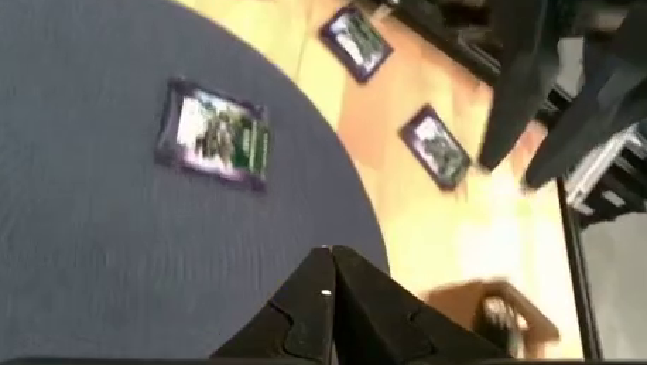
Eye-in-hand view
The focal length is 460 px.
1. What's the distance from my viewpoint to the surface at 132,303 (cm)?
23.7 cm.
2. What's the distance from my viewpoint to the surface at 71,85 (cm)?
26.3 cm.
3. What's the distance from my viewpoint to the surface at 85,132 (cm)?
25.7 cm.
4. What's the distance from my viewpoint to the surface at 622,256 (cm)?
231.5 cm.
